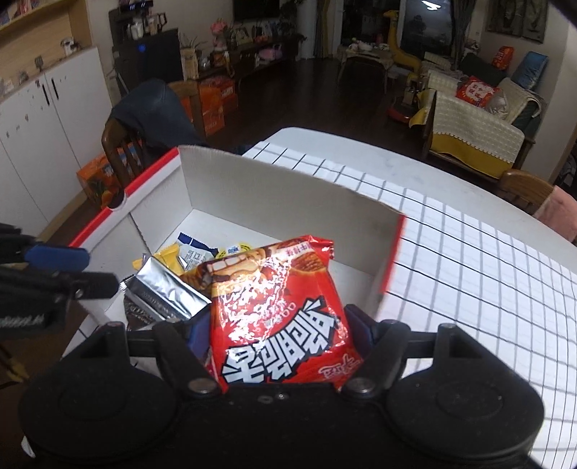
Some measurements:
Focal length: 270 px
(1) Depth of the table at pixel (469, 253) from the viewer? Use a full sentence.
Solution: Looking through the camera, the table at pixel (469, 253) is about 34.1 cm away.
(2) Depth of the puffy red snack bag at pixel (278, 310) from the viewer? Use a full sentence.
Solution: Looking through the camera, the puffy red snack bag at pixel (278, 310) is about 12.7 cm away.
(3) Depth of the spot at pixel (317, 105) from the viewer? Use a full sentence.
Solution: Looking through the camera, the spot at pixel (317, 105) is about 233.5 cm away.
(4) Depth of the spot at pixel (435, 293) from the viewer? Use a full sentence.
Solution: Looking through the camera, the spot at pixel (435, 293) is about 30.2 cm away.
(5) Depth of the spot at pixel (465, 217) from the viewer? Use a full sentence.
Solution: Looking through the camera, the spot at pixel (465, 217) is about 38.9 cm away.
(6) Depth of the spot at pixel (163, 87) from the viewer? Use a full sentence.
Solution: Looking through the camera, the spot at pixel (163, 87) is about 69.8 cm away.
